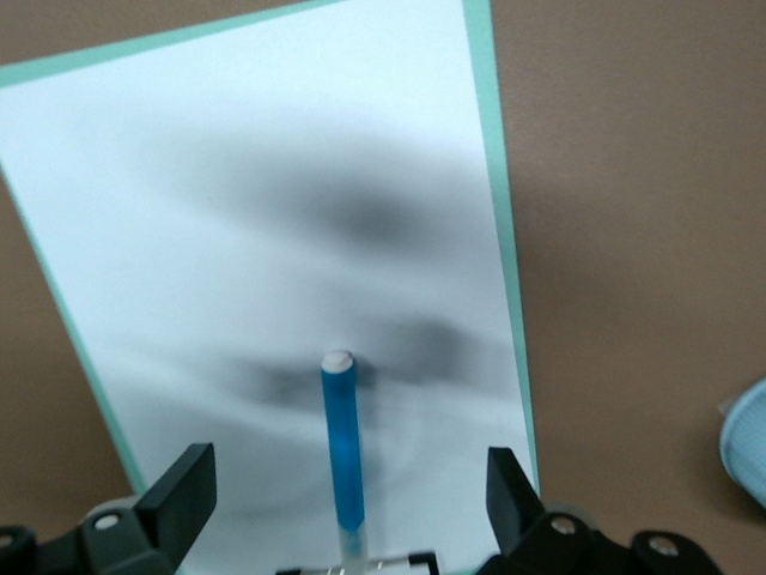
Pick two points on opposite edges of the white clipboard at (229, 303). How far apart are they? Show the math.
Real size ≈ 22.4 cm
Edges: (64, 321), (518, 274)
Size in pixels = √((518 - 64)² + (321 - 274)²) = 456 px
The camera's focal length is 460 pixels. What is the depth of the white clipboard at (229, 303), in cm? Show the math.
Distance = focal length × real size / size in pixels = 460 × 22.4 / 456 = 22.6 cm
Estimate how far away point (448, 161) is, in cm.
20.4
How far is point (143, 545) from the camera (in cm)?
9.9
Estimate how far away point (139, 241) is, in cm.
21.6
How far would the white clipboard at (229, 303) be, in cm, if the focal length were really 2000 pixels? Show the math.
Distance = focal length × real size / size in pixels = 2000 × 22.4 / 456 = 98.2 cm
